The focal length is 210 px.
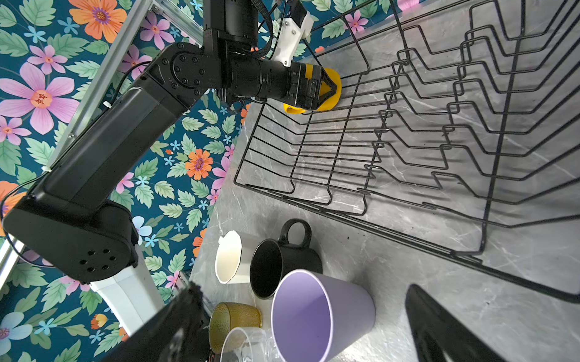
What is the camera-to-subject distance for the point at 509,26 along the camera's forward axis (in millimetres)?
269

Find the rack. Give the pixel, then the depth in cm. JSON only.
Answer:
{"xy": [408, 157], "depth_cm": 31.5}

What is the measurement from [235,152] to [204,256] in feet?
1.105

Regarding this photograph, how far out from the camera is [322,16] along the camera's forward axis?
0.520 metres

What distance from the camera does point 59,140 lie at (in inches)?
21.22

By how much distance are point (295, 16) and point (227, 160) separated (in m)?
0.602

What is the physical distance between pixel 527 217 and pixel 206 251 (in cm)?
71.8

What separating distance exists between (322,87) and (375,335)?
0.378 meters

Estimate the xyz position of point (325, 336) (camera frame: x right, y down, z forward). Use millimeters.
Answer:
(46, 187, 271)

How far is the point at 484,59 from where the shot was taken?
28.0 cm

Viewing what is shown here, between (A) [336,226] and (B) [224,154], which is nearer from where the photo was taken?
(A) [336,226]

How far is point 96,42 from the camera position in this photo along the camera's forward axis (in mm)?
583

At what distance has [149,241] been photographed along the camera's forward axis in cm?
70.3

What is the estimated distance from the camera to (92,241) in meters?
0.266

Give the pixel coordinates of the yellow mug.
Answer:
(292, 109)

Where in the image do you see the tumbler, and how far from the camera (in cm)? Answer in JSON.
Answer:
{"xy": [312, 318], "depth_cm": 28.2}

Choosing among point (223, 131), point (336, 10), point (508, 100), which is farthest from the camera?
point (223, 131)

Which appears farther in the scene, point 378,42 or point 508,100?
point 378,42

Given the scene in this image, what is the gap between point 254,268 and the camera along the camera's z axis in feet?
1.157

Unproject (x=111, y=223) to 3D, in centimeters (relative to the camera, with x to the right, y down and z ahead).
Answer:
(-24.5, 5.5, 30.3)
